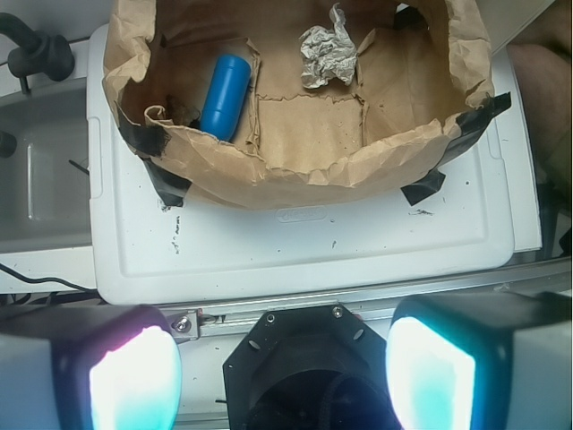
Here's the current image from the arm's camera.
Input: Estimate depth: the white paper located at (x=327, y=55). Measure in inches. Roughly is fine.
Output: 10 in
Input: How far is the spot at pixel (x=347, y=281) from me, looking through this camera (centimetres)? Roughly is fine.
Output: 27 cm
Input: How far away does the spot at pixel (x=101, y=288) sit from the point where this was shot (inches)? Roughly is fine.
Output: 11 in
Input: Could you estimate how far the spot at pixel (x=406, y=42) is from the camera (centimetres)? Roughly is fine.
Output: 28 cm
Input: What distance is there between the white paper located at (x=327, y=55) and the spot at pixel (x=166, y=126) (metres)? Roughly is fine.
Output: 0.18 m
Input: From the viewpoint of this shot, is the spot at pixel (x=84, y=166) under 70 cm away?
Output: yes
